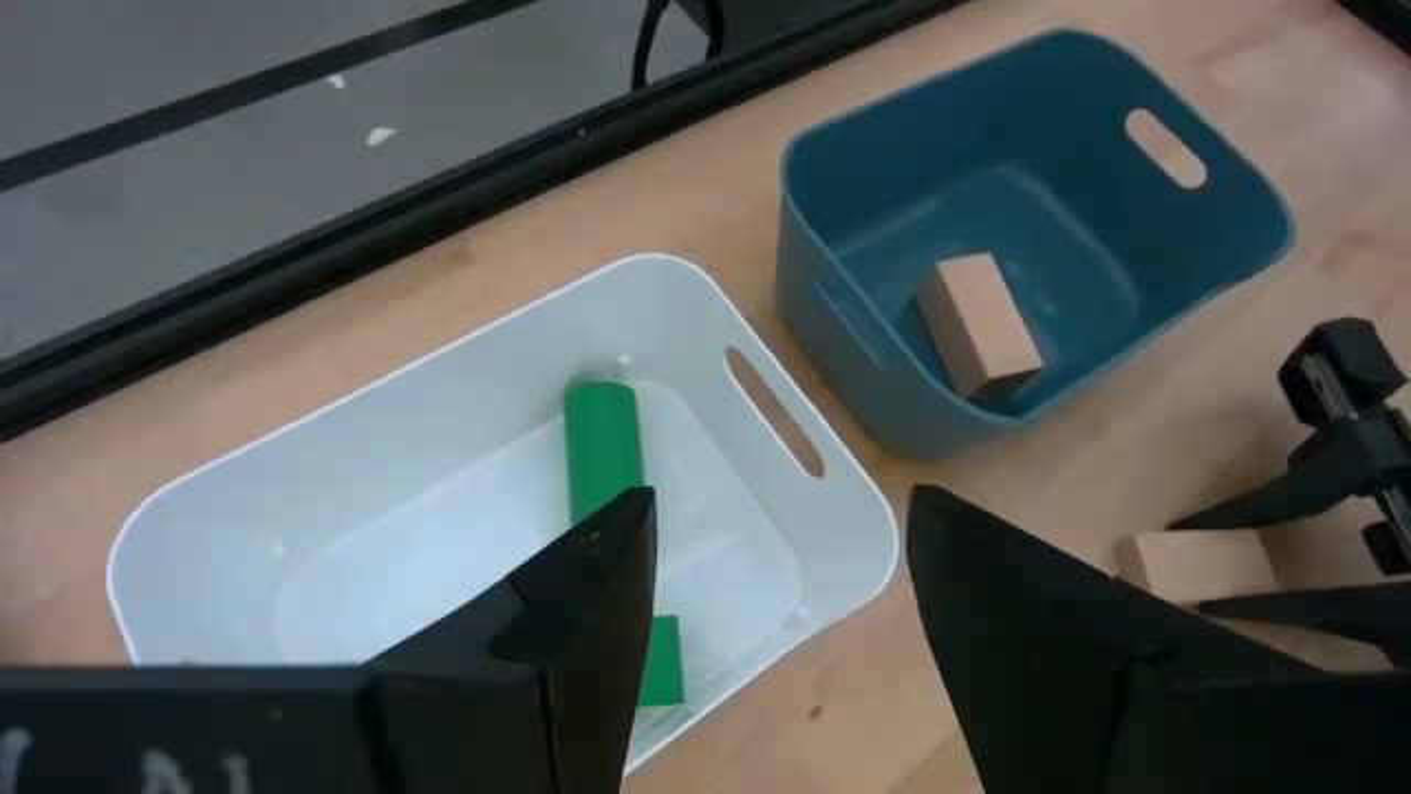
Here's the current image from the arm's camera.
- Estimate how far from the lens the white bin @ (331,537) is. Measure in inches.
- Approximately 10.6in.
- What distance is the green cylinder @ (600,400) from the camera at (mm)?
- Looks like 289mm.
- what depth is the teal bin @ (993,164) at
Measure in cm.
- 39.0cm, roughly.
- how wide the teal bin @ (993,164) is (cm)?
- 21.0cm or so.
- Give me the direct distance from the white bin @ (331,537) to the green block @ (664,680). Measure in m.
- I get 0.138m.
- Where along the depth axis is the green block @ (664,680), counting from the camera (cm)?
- That's 24.6cm.
